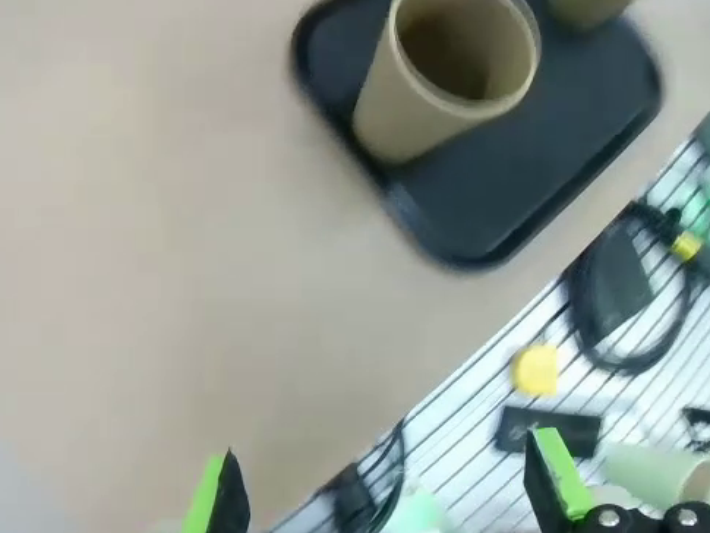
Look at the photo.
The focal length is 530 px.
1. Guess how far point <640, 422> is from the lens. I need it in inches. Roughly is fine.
25
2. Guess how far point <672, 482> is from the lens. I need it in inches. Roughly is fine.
19
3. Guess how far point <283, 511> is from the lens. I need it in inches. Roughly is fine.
16
